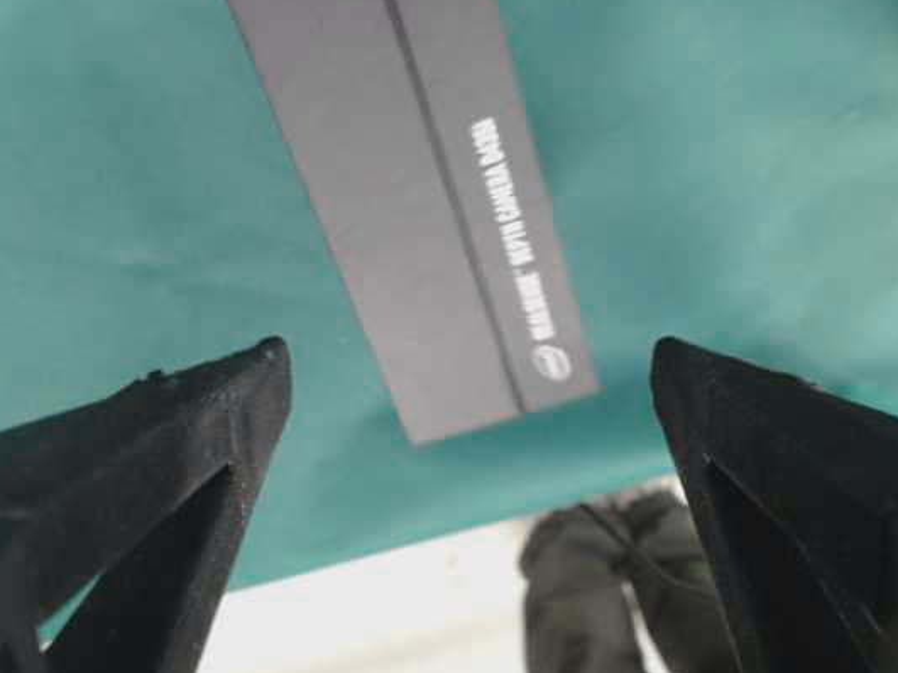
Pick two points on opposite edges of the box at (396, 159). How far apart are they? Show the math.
True span ≈ 4.9 cm
Edge pixels: (307, 186), (526, 122)
Span in pixels = sqrt((526 - 307)^2 + (186 - 122)^2) = 228 px
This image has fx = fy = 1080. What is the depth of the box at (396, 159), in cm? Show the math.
Depth = focal length * true span / span in pixels = 1080 * 4.9 / 228 = 23.2 cm
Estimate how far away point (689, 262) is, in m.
0.358
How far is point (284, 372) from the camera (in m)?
0.164
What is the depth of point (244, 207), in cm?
32.7
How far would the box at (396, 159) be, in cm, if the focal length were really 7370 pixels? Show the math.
Depth = focal length * true span / span in pixels = 7370 * 4.9 / 228 = 158.4 cm
